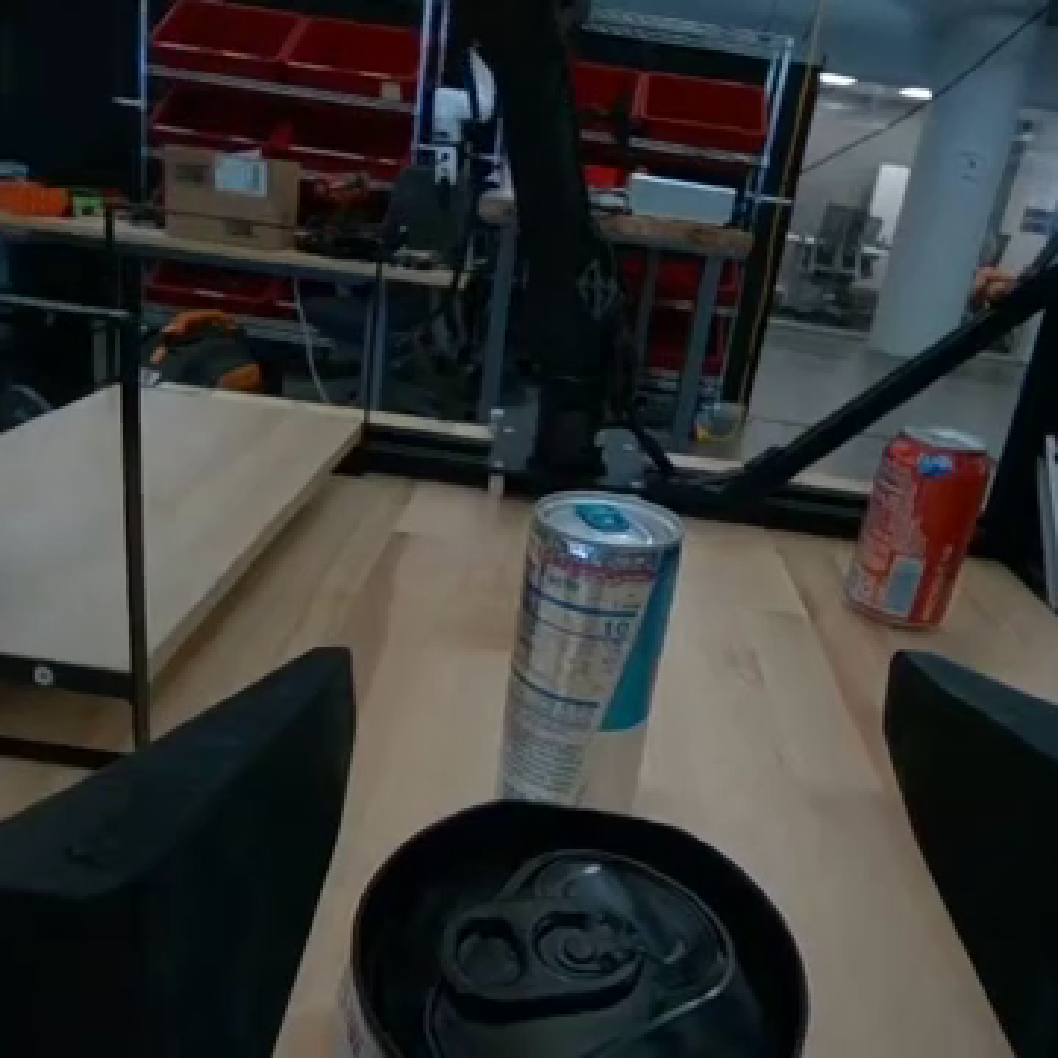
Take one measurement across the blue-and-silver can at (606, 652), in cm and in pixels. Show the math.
Actual size ~ 5.0 cm
Edges: (518, 640), (660, 660)
Apparent size = sqrt((660 - 518)**2 + (660 - 640)**2) = 143 px
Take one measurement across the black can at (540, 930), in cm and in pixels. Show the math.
Actual size ~ 5.4 cm
Edges: (354, 930), (789, 930)
Apparent size = 789 - 354 = 435 px
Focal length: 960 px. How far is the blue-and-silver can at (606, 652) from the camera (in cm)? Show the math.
Depth = focal length * actual size / apparent size = 960 * 5.0 / 143 = 33.6 cm
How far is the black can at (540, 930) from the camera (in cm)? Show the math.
Depth = focal length * actual size / apparent size = 960 * 5.4 / 435 = 11.9 cm
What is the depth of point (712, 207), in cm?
318.5
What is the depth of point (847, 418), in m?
0.735
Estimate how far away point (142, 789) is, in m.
0.069
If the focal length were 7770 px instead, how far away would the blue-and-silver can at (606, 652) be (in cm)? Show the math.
Depth = focal length * actual size / apparent size = 7770 * 5.0 / 143 = 271.7 cm
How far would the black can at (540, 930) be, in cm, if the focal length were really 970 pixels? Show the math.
Depth = focal length * actual size / apparent size = 970 * 5.4 / 435 = 12.0 cm
